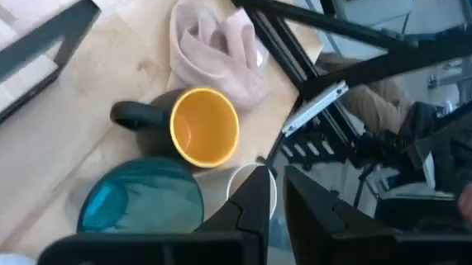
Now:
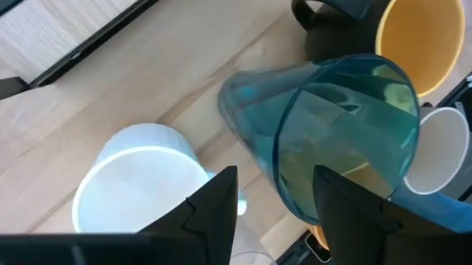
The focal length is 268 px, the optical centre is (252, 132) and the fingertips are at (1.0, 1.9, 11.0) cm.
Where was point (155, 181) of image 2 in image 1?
out of view
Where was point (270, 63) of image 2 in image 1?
[110, 165]
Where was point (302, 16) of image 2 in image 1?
[127, 123]
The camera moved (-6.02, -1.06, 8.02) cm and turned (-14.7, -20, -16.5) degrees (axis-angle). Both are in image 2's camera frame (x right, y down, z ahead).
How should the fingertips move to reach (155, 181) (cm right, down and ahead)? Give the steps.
Same point in image 1: out of view, so can't triangulate
Depth: about 16.9 cm
Right of the camera = (x - centre x) * depth / focal length = (155 - 252) * 16.9 / 268 = -6.1 cm
Down from the camera = (y - centre y) * depth / focal length = (181 - 132) * 16.9 / 268 = 3.1 cm
From the fingertips = (right, down, depth) - fingertips = (-6.1, 3.1, 16.9) - (1.0, 1.9, 11.0) = (-7.1, 1.2, 5.9) cm
Between the fingers? no
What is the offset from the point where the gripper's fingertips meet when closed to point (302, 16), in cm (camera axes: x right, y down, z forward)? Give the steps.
Same point in image 1: (127, 123)
Lens distortion: small
Corrected for the turn = (127, 123) rotated by (14.7, 20, 16.5) degrees = (241, 35)
Shift in x = 241 - 302 = -61 px
Pixels from centre = 241 - 252 = -11 px
Depth = (focal length * move right - pixels from centre * move ahead) / shift = (268 * (-6.02) - (-11) * 8.02) / (-61) = (-1613.36 - (-88.22)) / (-61) = -1525.14 / (-61) = 25.0 cm
Right of the camera = (x - centre x) * depth / focal length = (302 - 252) * 25.0 / 268 = 4.7 cm
Down from the camera = (y - centre y) * depth / focal length = (16 - 132) * 25.0 / 268 = -10.8 cm
From the fingertips = (right, down, depth) - fingertips = (4.7, -10.8, 25.0) - (1.0, 1.9, 11.0) = (3.7, -12.7, 14.0) cm
Between the fingers? no
